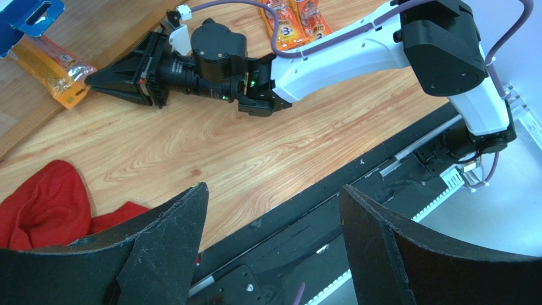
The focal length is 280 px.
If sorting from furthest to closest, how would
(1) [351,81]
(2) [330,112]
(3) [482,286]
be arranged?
(1) [351,81]
(2) [330,112]
(3) [482,286]

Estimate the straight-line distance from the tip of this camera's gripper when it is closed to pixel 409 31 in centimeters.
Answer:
23.1

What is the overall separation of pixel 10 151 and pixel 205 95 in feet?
0.93

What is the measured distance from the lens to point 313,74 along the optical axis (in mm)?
357

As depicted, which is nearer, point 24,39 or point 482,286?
point 482,286

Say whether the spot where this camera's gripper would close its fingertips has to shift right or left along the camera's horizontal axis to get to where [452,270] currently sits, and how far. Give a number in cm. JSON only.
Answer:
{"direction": "right", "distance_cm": 3.6}

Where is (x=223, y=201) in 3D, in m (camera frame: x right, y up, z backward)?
(-0.085, -0.077, -0.452)

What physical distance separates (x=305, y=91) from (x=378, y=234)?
0.32 m

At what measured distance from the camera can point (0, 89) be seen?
1.348ft

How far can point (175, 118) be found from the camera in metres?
0.47

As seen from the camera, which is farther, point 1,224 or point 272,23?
point 272,23

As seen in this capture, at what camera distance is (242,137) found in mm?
494

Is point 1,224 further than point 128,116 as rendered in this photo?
No

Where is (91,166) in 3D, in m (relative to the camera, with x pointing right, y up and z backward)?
(-0.281, -0.017, -0.416)

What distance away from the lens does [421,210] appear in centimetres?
53.8

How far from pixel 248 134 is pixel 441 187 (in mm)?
412

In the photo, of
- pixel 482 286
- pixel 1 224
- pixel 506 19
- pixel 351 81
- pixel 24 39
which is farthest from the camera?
pixel 506 19

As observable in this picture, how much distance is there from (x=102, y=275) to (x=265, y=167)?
43.1cm

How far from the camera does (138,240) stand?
2.94 inches

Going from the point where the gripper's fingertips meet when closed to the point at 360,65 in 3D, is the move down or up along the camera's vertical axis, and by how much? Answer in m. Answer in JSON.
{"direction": "up", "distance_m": 0.127}

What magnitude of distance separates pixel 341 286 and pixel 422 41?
383 mm

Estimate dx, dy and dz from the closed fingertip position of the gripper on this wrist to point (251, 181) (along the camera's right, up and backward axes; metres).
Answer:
(-0.039, -0.027, -0.325)

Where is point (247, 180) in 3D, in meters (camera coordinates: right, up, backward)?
(-0.048, -0.044, -0.473)

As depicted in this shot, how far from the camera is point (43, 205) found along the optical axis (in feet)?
1.20

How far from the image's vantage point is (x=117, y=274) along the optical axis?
64 mm

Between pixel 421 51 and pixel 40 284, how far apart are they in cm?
32.0

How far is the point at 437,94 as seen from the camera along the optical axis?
343 millimetres
